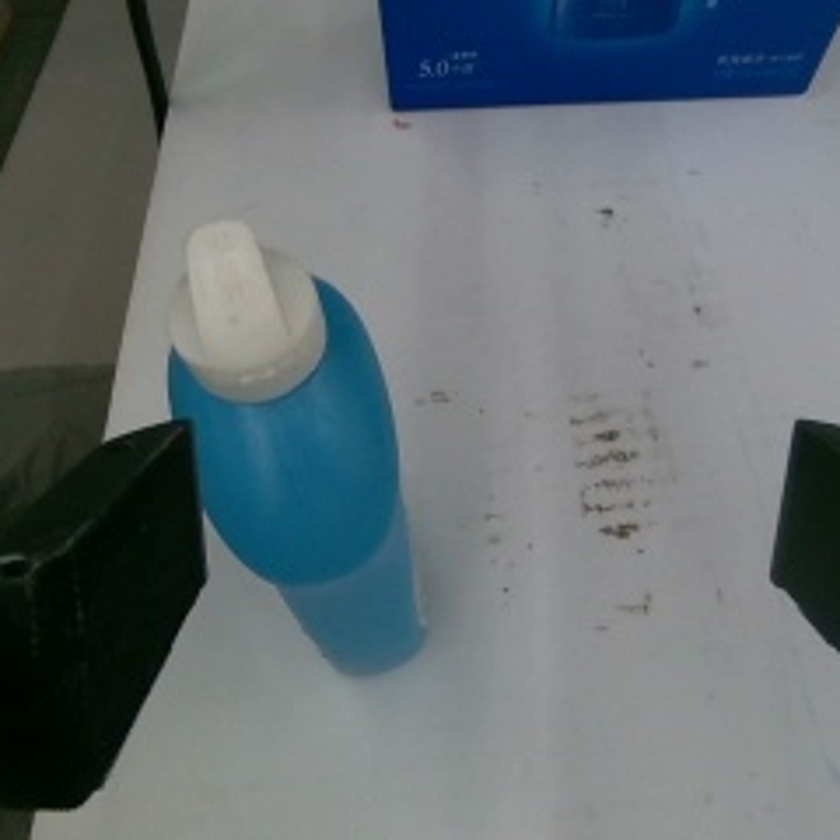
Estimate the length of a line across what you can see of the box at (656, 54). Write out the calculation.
Physical size ≈ 23.9 cm
Edge pixels: (386, 54), (820, 54)
Size in the image = 820 - 386 = 434 px
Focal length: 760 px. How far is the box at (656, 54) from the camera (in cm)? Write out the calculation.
Distance from the camera = focal length · physical size / size in the image = 760 · 23.9 / 434 = 41.9 cm
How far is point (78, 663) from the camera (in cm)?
6.8
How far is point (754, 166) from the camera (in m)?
0.42
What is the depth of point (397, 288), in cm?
39.4
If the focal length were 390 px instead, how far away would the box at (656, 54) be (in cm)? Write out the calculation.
Distance from the camera = focal length · physical size / size in the image = 390 · 23.9 / 434 = 21.5 cm
